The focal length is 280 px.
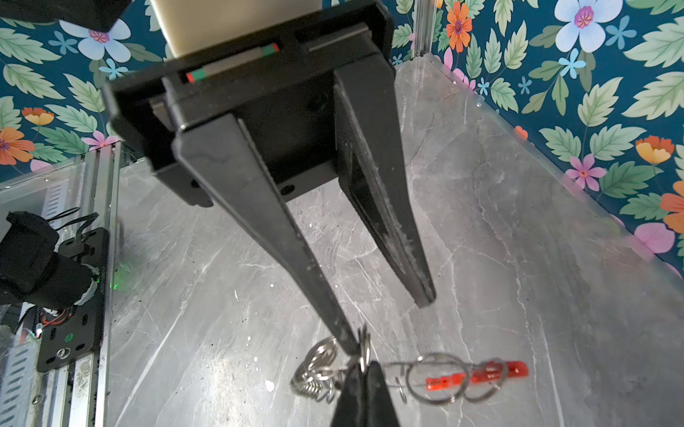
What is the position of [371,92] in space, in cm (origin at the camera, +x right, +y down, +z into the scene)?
(1.1, -4.1, 10.1)

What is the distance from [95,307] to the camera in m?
0.424

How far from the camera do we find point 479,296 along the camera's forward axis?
14.05 inches

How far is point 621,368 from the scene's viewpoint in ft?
0.953

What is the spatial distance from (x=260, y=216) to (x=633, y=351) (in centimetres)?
44.8

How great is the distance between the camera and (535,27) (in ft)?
1.398

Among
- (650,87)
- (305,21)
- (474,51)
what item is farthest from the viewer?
(474,51)

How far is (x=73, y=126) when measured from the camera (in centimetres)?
58.9

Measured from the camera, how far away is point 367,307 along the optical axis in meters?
0.372

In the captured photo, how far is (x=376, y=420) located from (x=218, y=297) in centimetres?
39.7

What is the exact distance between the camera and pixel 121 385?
1.217 ft

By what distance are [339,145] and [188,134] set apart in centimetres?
6.0

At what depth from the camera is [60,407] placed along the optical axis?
0.368 meters

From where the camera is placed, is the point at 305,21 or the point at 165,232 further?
the point at 165,232

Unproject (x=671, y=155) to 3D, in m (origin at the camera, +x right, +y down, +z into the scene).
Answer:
(0.413, -0.069, 0.316)

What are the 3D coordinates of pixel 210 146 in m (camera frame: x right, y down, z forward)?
(-0.041, -0.020, 0.092)

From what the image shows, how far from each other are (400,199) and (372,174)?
0.013 meters

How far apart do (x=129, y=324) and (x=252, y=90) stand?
0.452 metres

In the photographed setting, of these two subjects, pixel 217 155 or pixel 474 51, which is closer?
pixel 217 155

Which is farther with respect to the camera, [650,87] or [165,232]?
[165,232]

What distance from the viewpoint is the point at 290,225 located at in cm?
9.1

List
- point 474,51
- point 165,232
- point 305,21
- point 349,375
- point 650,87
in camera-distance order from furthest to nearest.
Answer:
point 474,51 > point 165,232 > point 650,87 > point 305,21 > point 349,375

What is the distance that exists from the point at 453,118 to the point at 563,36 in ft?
0.642
